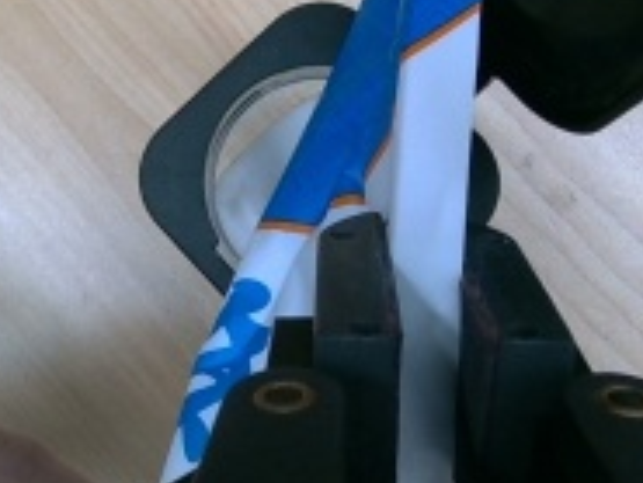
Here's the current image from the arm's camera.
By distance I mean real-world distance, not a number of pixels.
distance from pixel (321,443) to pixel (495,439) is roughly 2.3 cm
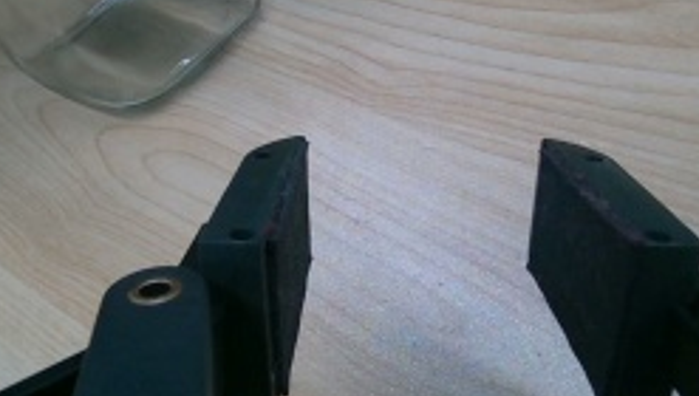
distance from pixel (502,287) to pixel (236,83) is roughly 10.7 cm
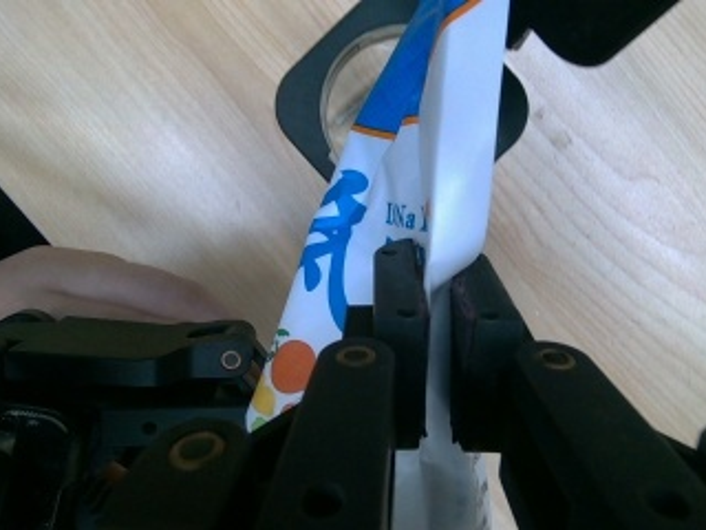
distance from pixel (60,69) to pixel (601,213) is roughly 29.6 cm
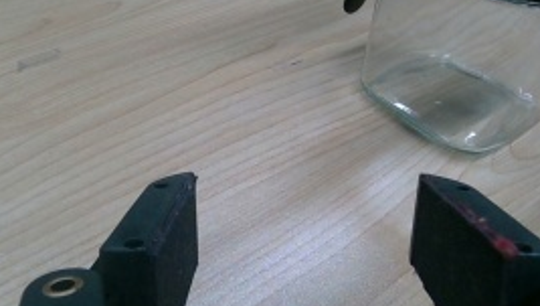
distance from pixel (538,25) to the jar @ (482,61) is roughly 2.2 cm
